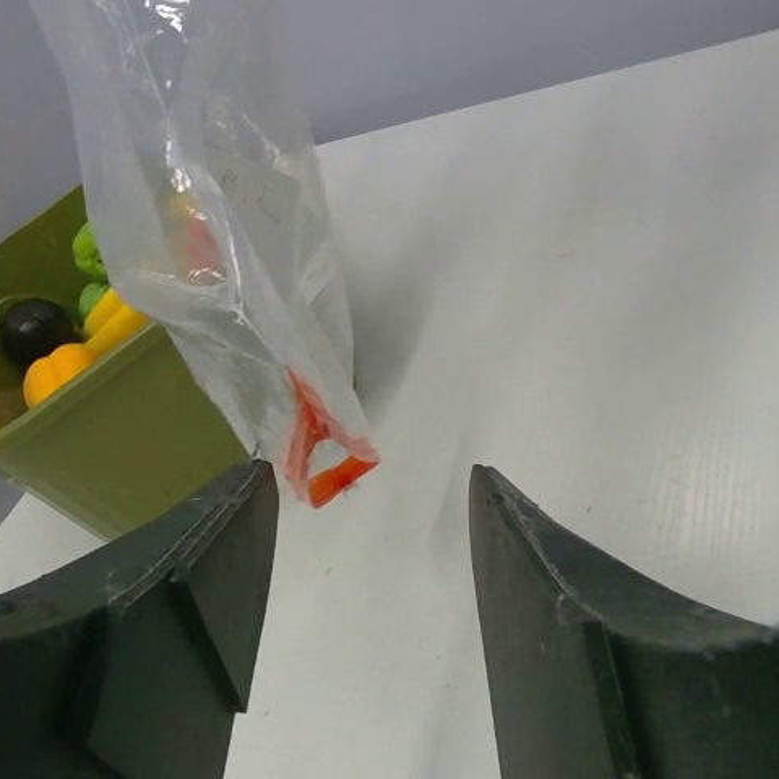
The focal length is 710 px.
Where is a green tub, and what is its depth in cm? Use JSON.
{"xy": [120, 445], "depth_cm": 44.9}
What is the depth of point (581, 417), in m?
0.45
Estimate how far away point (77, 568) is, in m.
0.09
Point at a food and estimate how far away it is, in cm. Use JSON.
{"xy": [34, 323], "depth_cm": 66.5}
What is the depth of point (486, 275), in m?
0.59
